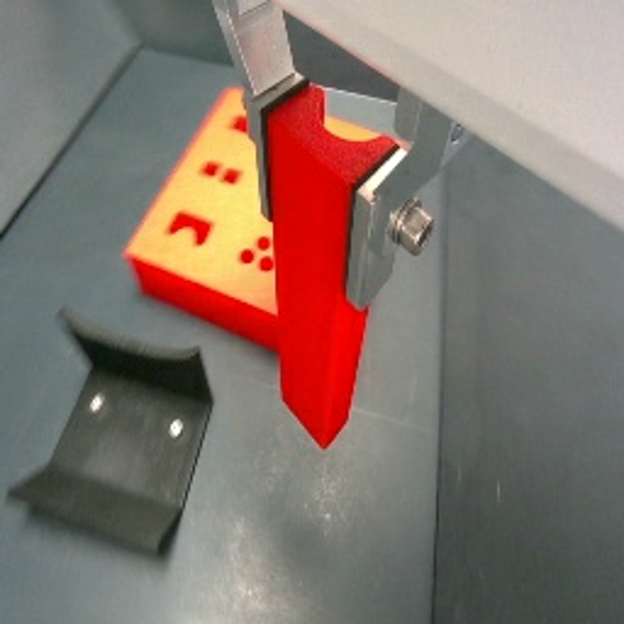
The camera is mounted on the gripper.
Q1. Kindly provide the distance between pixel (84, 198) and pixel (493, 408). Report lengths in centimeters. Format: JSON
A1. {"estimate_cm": 48.0}

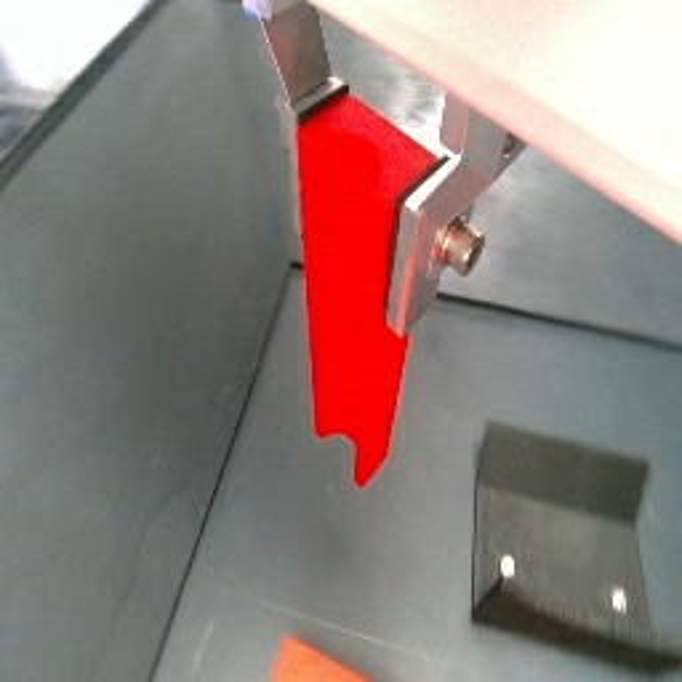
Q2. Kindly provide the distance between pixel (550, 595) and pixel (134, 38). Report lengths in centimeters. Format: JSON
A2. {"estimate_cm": 48.0}

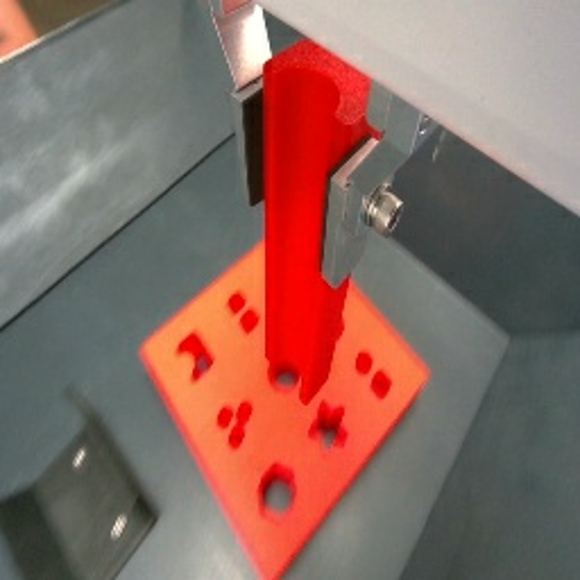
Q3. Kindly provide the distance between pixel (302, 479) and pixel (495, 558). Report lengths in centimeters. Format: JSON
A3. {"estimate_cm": 17.4}

